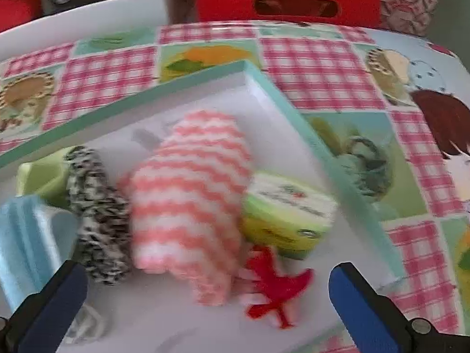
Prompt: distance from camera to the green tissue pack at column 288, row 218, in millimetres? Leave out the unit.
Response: 143

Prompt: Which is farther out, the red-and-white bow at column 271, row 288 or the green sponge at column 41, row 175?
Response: green sponge

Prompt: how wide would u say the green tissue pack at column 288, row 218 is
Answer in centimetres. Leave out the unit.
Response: 5

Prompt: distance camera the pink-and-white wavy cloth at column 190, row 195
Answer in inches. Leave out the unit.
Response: 7

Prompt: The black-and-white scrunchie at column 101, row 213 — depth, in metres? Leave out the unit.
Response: 0.17

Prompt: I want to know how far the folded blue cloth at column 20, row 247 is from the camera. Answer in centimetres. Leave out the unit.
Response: 16

